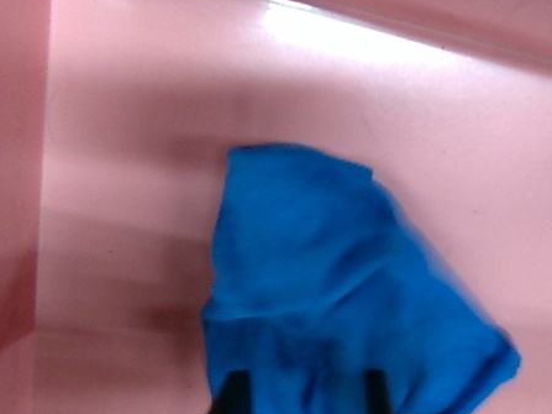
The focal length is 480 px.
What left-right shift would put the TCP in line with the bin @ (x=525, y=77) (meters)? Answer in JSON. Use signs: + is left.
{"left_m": -0.081}
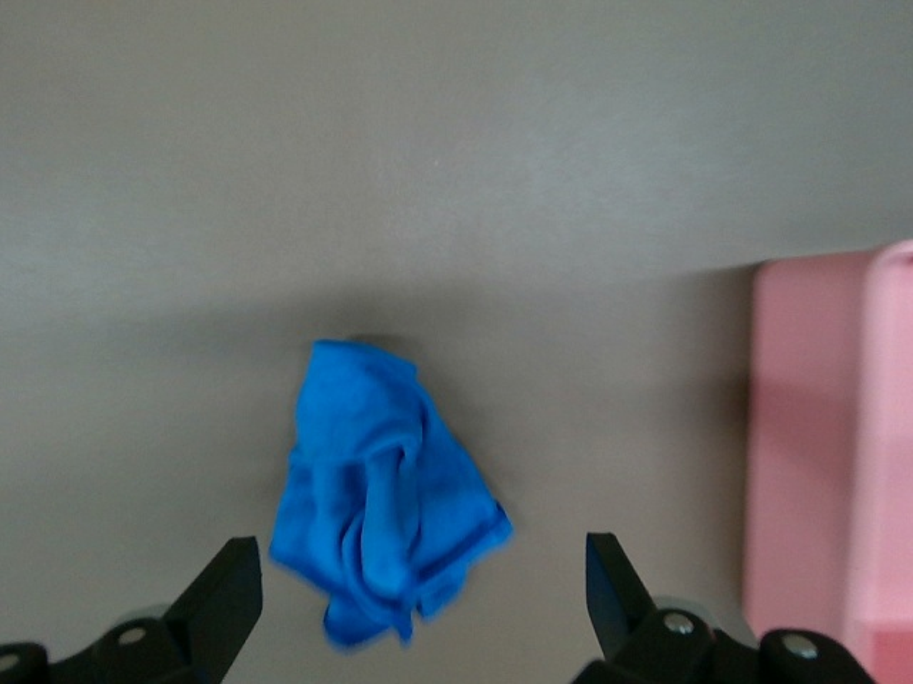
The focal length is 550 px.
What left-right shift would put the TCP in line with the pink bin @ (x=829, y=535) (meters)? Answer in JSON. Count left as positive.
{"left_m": -0.166}
